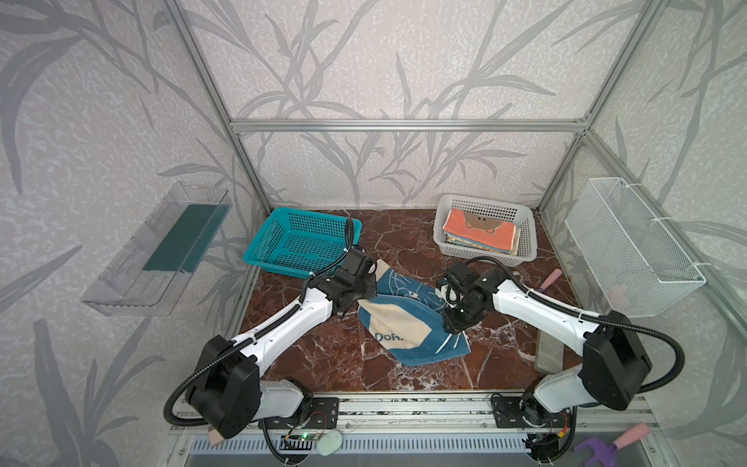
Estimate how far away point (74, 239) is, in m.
0.520
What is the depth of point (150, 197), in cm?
68.2
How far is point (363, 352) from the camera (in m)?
0.862
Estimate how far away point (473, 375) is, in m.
0.821
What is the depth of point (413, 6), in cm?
74.1
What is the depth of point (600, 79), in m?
0.877
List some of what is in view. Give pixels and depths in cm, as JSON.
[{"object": "brown red bear towel", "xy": [491, 229], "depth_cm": 110.7}, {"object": "white wire mesh basket", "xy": [627, 265], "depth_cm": 80.7}, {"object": "pale green oval pad", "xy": [330, 441], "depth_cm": 70.3}]
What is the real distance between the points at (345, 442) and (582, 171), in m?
1.149
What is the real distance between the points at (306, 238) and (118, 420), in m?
0.699
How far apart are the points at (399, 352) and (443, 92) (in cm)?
82.0
